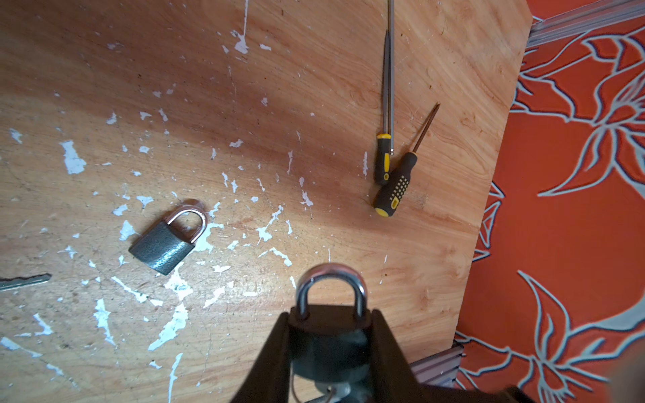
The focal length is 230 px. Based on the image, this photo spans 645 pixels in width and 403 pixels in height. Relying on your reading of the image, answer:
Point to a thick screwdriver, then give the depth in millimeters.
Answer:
[394,188], 289 millimeters

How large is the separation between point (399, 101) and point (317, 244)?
0.207 metres

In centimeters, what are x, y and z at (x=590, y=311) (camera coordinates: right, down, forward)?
(47.6, 20.0, 41.0)

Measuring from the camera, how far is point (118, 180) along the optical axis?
16.1 cm

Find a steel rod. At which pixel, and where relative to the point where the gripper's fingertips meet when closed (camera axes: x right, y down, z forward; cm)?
(391,70), offset (8.0, -19.5, 18.8)

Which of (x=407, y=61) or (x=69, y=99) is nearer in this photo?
(x=69, y=99)

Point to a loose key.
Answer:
(26,280)

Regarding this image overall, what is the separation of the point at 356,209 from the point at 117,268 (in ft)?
0.761

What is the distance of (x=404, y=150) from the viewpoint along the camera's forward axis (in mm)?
325

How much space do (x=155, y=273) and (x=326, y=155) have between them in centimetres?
18.5

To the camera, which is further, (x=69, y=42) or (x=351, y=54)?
(x=351, y=54)

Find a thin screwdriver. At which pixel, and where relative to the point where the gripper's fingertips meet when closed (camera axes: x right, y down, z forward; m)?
(383, 164), offset (0.071, -0.086, 0.193)

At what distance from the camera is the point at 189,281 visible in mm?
196

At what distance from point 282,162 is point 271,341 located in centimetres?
17.2

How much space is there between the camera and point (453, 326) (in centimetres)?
49.9

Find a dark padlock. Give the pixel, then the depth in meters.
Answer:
(329, 343), 0.079 meters

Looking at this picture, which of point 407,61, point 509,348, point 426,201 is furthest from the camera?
point 509,348

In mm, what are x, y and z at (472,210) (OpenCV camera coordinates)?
(298, 32, 469)

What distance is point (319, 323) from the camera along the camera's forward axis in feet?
0.274

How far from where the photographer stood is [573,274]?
1.426ft

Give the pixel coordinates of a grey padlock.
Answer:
(164, 244)

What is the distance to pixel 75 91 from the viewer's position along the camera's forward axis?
144 mm

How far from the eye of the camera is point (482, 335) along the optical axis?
0.532 metres
